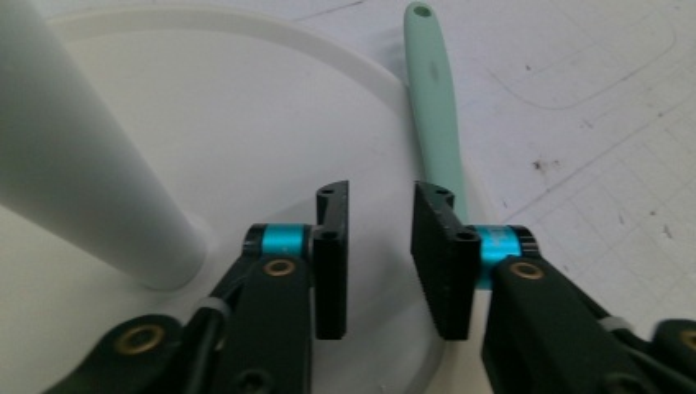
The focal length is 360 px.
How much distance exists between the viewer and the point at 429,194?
0.295 feet

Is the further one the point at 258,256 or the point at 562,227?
the point at 562,227

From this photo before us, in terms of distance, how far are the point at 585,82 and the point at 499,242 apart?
5.90 inches

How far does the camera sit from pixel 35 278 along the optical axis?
0.309 feet

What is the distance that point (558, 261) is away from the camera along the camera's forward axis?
13.3 centimetres

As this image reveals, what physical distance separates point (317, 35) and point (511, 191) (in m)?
0.101

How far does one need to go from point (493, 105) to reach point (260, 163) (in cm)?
10.9

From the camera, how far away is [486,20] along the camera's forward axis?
0.187m

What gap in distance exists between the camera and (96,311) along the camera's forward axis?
0.093 meters

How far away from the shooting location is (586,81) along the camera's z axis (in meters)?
0.179

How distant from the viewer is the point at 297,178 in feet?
0.390

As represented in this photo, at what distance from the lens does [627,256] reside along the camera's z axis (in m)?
0.139

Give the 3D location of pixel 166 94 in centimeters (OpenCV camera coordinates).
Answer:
(-6.3, -3.6, 12.3)

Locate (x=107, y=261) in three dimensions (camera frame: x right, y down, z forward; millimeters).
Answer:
(-51, 14, 75)

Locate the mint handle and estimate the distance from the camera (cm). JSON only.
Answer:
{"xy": [435, 105], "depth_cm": 12.9}

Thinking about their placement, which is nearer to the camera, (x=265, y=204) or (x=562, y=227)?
(x=265, y=204)

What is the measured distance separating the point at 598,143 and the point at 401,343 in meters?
0.134

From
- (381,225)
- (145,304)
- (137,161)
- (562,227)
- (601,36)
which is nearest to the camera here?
(137,161)
